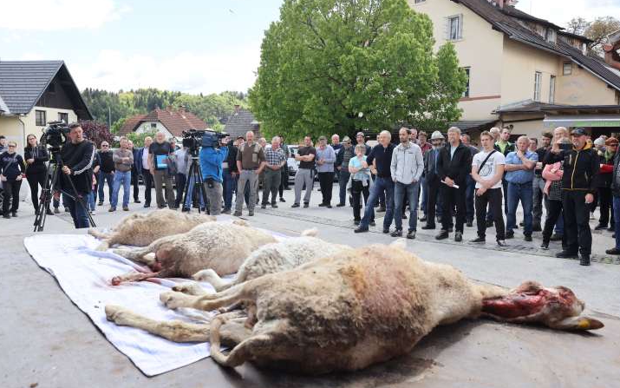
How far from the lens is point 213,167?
395 inches

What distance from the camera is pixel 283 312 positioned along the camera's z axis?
7.81ft

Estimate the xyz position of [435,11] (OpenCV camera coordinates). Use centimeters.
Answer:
(785, -1139, 3020)

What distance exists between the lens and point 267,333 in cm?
234

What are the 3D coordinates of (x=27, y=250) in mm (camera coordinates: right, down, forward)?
(-3007, 599, 5028)

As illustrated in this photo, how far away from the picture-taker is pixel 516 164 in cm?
849

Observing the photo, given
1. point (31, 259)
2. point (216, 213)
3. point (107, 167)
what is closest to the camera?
point (31, 259)

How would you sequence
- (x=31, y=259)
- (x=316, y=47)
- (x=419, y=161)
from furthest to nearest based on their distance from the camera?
(x=316, y=47)
(x=419, y=161)
(x=31, y=259)

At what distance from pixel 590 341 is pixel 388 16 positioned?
929 inches

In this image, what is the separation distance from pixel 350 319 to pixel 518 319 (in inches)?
60.8

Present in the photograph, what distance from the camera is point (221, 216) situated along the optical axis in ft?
25.2

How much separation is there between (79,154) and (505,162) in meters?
7.14

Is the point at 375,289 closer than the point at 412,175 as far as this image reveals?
Yes

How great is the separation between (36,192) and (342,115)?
51.7 ft

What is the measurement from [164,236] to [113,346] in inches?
97.2

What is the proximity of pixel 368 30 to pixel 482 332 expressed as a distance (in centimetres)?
2341

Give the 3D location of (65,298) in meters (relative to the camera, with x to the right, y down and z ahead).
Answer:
(-1.83, 0.78, 3.53)

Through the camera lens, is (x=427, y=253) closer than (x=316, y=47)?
Yes

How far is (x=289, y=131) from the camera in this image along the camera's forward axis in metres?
25.5

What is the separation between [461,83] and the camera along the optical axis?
2554 centimetres

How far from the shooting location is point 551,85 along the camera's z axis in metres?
31.3

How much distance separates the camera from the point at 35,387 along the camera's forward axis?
228 centimetres

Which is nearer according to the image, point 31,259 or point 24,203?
point 31,259
